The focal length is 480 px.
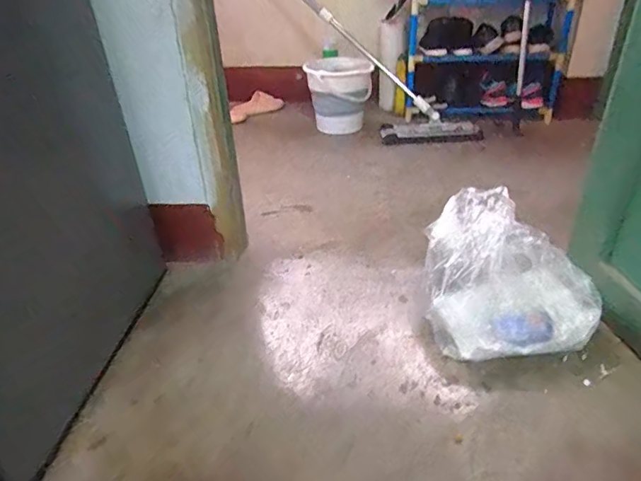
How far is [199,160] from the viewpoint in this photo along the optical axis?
1014 millimetres

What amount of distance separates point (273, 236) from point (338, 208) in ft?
0.71

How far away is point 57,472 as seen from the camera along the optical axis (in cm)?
70.3

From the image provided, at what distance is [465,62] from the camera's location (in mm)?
1624

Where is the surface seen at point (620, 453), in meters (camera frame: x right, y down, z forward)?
(0.429, 0.304, 0.685)

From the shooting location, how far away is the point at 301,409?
801 mm

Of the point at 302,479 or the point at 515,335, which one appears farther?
the point at 515,335

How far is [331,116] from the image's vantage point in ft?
5.61

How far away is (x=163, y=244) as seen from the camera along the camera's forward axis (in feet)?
3.54

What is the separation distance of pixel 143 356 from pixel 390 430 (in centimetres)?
46.7

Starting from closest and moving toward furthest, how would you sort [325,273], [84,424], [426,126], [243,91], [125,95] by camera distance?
[84,424] < [125,95] < [325,273] < [426,126] < [243,91]

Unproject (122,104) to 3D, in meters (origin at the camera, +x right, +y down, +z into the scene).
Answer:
(-0.402, -0.276, 0.972)

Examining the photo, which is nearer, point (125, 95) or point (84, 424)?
point (84, 424)

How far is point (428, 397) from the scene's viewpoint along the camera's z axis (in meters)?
0.80

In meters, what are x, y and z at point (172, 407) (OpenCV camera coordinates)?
(-0.247, 0.279, 0.799)

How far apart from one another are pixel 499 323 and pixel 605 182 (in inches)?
12.68

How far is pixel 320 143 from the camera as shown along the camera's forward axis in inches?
67.93

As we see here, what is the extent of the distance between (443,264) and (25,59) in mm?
806

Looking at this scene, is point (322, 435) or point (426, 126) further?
point (426, 126)

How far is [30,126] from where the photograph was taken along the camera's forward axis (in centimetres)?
86.8

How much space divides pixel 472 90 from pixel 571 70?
0.30m

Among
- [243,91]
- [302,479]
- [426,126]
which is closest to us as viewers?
[302,479]

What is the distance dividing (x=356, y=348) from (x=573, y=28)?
1.24 meters
